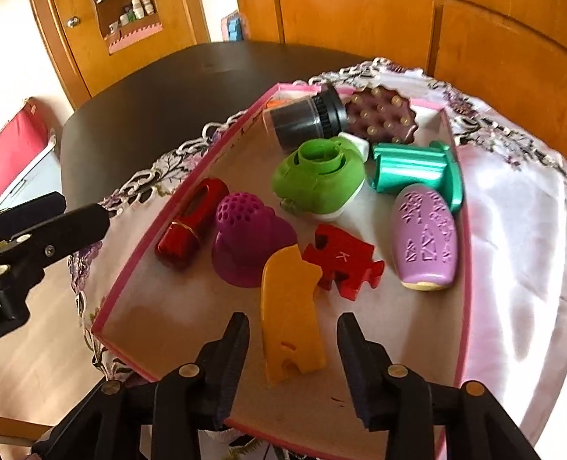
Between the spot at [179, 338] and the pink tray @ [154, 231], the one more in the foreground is the spot at [179, 338].
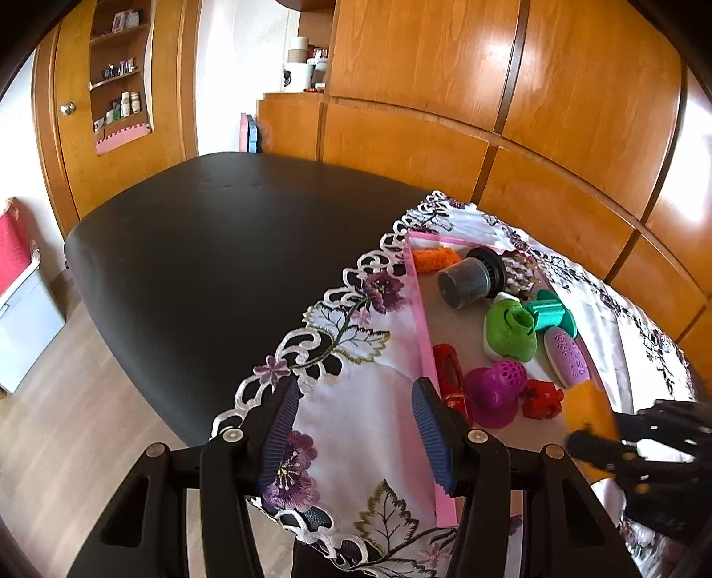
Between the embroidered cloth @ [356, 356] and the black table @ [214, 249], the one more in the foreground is the embroidered cloth.
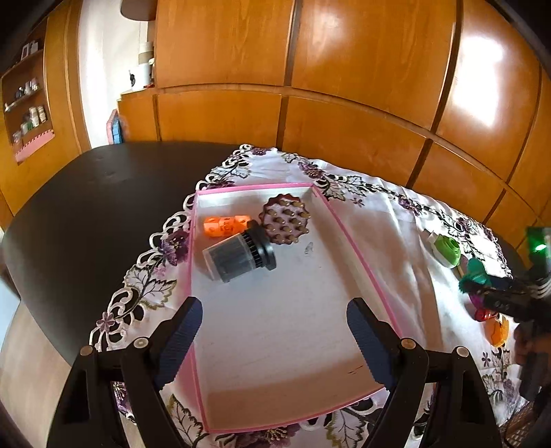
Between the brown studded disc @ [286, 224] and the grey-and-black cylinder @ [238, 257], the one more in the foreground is the grey-and-black cylinder.
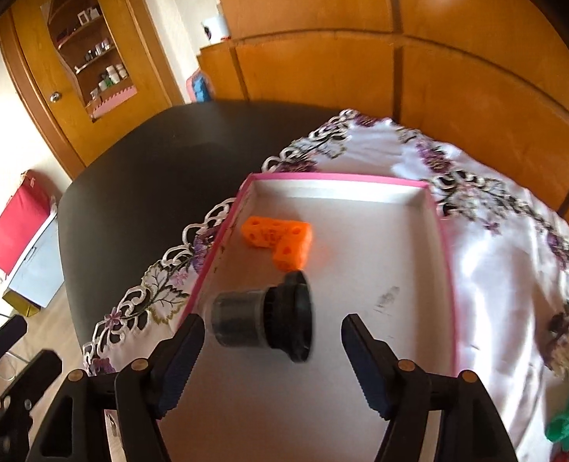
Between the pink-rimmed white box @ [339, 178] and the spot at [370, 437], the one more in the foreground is the spot at [370, 437].
